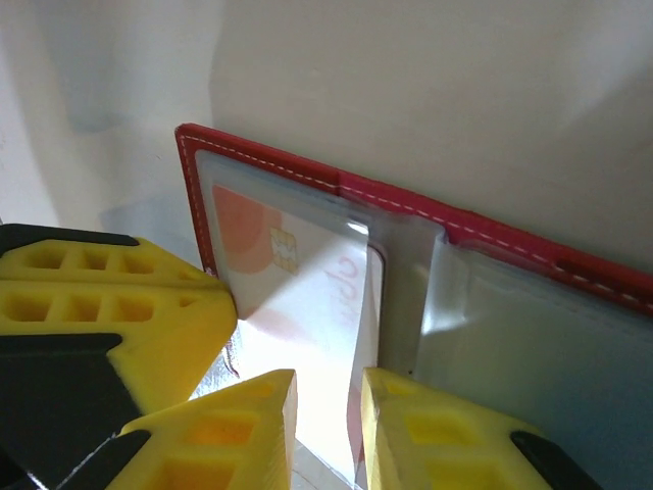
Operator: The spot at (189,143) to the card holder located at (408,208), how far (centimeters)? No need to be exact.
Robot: 7 centimeters
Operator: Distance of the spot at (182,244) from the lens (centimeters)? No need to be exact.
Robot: 16 centimeters
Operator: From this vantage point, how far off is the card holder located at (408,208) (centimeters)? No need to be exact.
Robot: 8 centimeters
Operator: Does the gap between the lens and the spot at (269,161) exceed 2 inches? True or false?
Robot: true
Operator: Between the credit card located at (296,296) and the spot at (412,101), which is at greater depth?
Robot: the credit card located at (296,296)
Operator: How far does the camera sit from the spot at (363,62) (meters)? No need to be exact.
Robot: 0.07 meters
